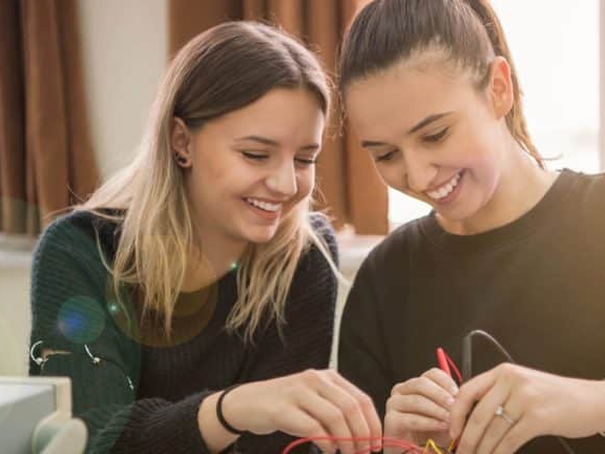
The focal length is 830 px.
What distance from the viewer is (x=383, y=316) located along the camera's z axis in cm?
125

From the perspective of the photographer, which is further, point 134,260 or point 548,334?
point 134,260

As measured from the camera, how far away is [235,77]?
4.24 feet

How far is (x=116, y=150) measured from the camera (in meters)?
2.35

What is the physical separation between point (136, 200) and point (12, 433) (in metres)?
0.79

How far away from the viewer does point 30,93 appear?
2.31m

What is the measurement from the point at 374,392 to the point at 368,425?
0.30 m

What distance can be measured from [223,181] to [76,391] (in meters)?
0.38

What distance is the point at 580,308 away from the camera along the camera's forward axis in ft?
3.58

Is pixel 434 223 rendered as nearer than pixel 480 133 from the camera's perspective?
No

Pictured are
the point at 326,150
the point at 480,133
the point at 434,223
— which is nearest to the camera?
the point at 480,133

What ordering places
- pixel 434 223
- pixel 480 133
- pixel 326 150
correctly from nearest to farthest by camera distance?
1. pixel 480 133
2. pixel 434 223
3. pixel 326 150

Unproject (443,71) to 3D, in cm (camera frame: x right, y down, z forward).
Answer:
(18, -20, 106)

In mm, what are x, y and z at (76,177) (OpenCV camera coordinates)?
(-622, -137, 2308)

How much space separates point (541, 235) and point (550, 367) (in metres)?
0.18

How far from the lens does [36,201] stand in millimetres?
2349

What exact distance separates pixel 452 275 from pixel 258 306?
1.17ft

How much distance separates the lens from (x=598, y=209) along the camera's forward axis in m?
1.12

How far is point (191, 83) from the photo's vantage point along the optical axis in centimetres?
134

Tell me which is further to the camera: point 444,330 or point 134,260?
point 134,260

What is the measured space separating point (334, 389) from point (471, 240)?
38 centimetres

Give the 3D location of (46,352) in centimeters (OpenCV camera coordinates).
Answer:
(-39, 19, 130)

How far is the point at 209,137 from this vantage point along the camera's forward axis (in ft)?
4.33
